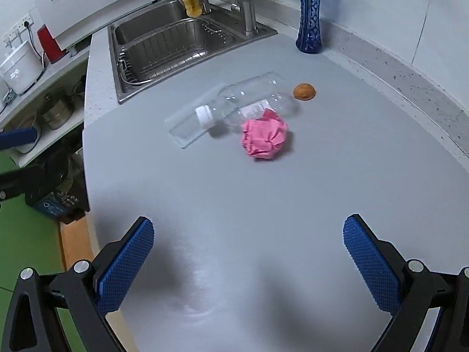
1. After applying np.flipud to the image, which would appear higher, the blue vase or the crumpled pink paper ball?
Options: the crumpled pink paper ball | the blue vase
the crumpled pink paper ball
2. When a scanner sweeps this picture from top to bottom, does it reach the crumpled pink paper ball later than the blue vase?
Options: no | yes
yes
